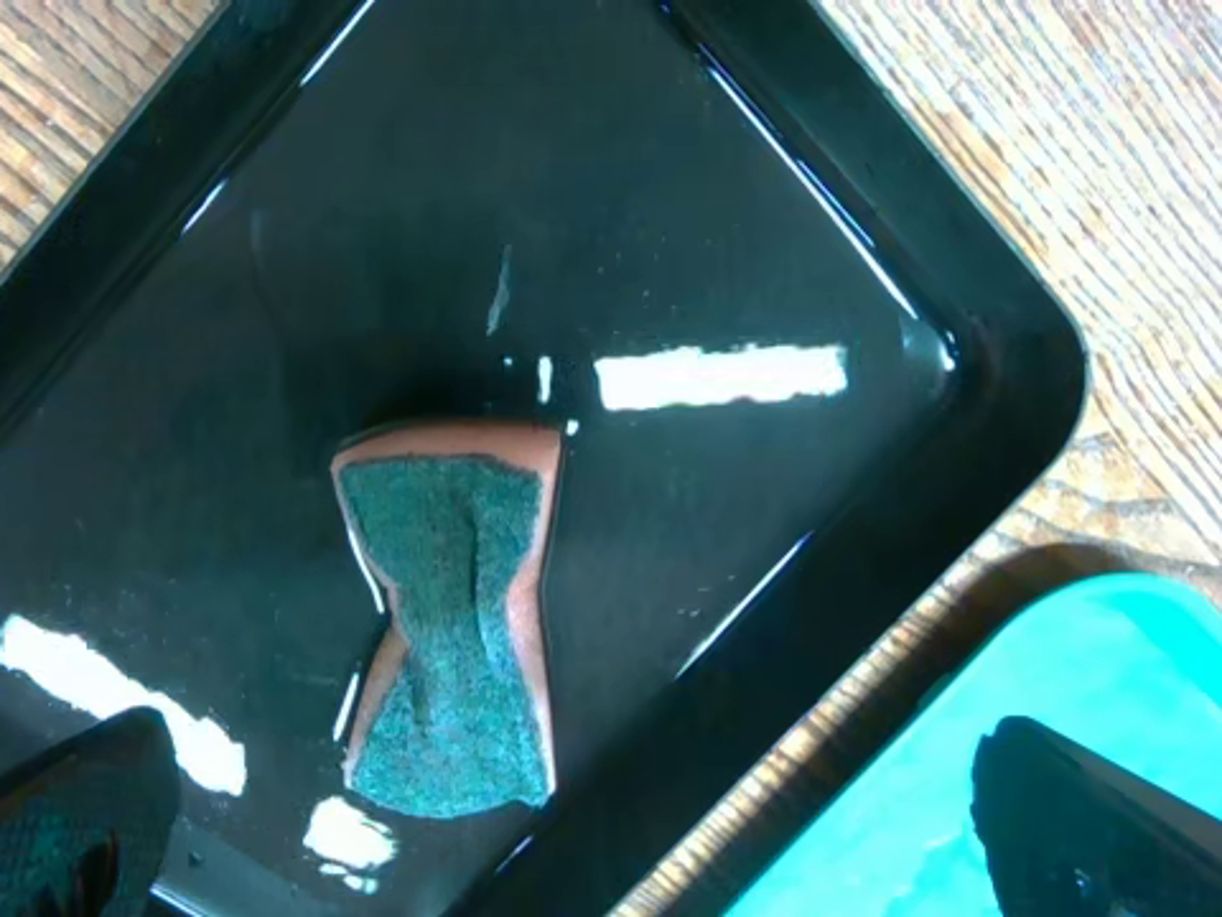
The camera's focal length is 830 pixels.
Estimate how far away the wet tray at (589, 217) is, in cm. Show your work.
Physical span ~ 18.9 cm
Edges: (96, 166), (729, 782)
Apparent span = sqrt((729 - 96)**2 + (782 - 166)**2) = 883 px
Distance from the camera = focal length * physical span / apparent span = 830 * 18.9 / 883 = 17.8 cm
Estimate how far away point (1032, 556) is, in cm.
24.4
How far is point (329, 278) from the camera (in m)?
0.191
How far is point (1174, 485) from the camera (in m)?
0.246
